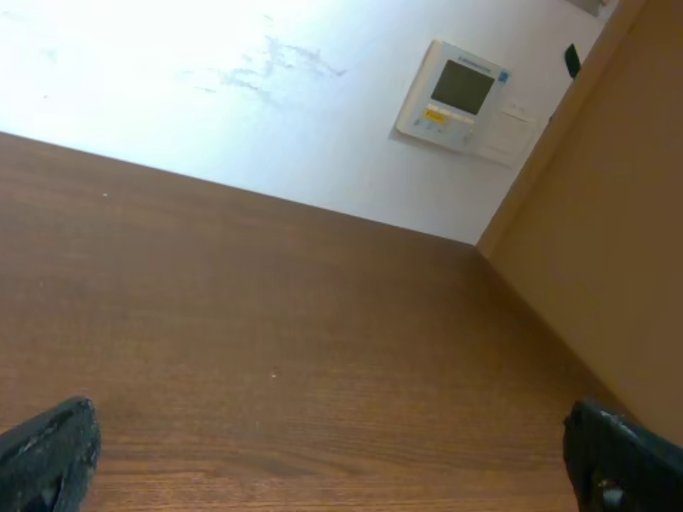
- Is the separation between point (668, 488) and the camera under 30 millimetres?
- no
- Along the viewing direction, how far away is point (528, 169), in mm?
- 741 millimetres
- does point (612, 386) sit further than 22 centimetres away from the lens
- yes
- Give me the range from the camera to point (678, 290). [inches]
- 20.0 inches
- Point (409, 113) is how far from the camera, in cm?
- 63.1 centimetres
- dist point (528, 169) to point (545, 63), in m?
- 0.160 metres
